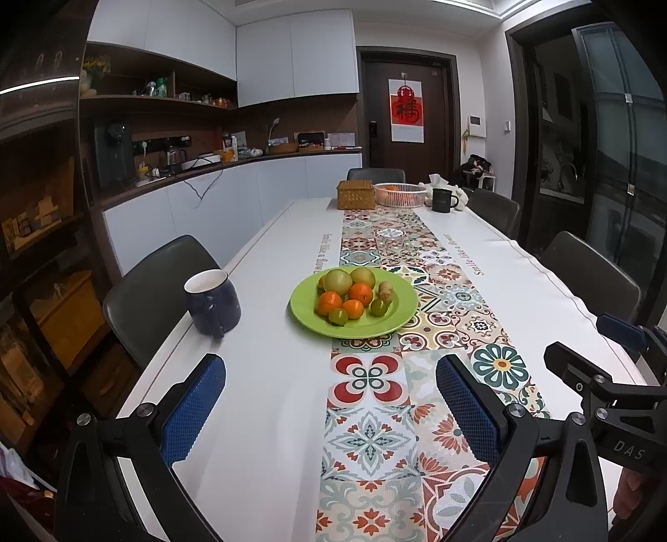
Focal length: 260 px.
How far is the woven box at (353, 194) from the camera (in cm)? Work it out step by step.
Physical span ≈ 15.5 cm
Edges: (337, 195), (374, 194)
Span in the image = √((374 − 337)² + (195 − 194)²) = 37 px
Depth = focal length × physical span ÷ span in the image = 260 × 15.5 ÷ 37 = 108.9 cm
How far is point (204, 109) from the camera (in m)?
1.47
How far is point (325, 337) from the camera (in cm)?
38.4
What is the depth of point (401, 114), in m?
2.04
